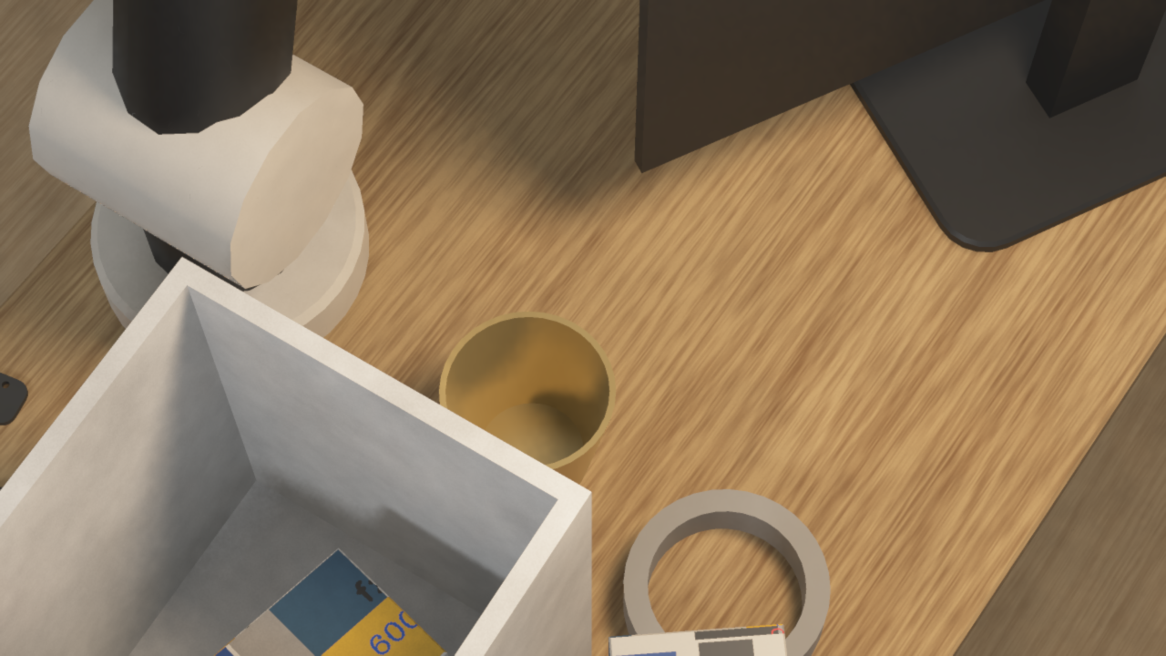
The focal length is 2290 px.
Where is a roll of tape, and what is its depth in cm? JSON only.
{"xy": [735, 517], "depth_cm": 112.0}
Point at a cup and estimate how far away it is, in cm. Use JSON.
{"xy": [534, 387], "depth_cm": 114.9}
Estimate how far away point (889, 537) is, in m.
1.13
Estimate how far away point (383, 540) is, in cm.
110.5
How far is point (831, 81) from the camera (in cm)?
113.1
